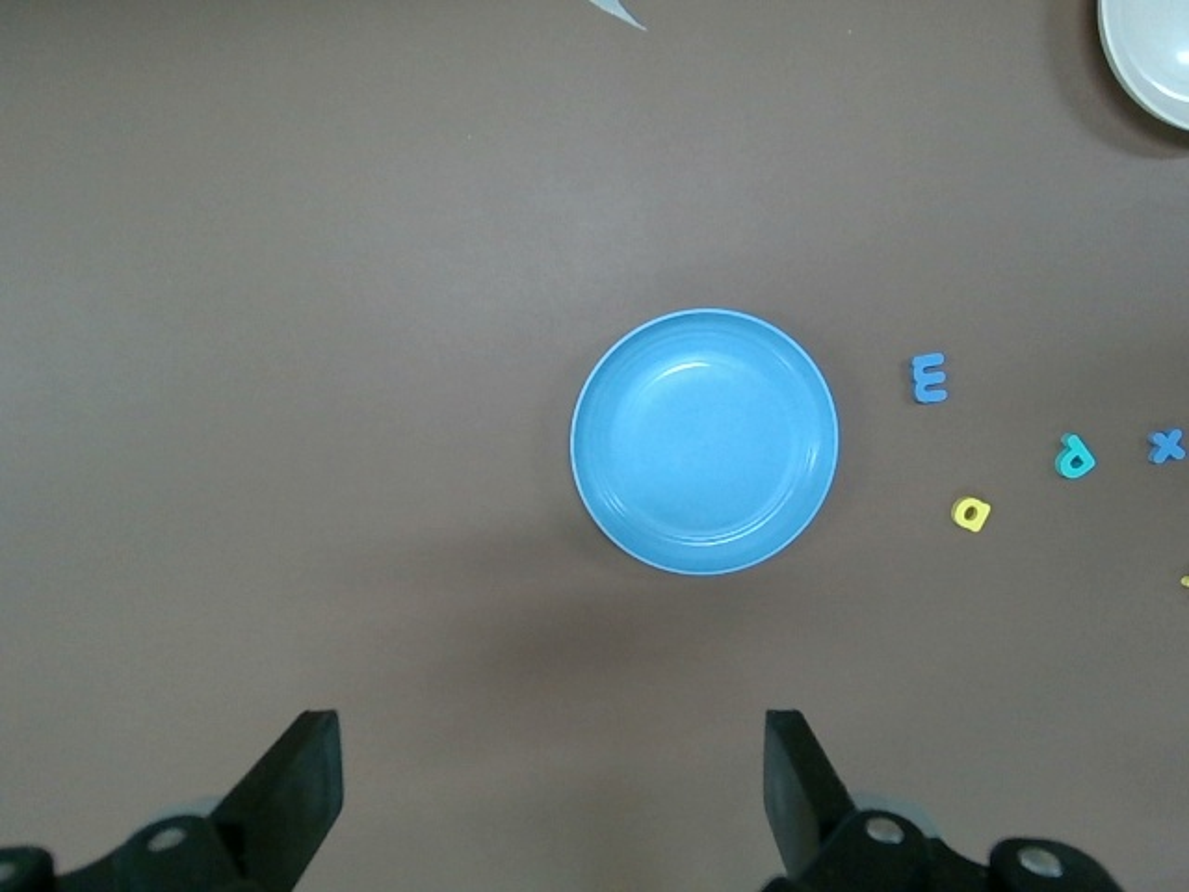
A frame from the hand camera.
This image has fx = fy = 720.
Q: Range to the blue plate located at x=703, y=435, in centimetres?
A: 54.6 cm.
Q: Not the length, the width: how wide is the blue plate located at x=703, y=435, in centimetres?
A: 19.6 cm.
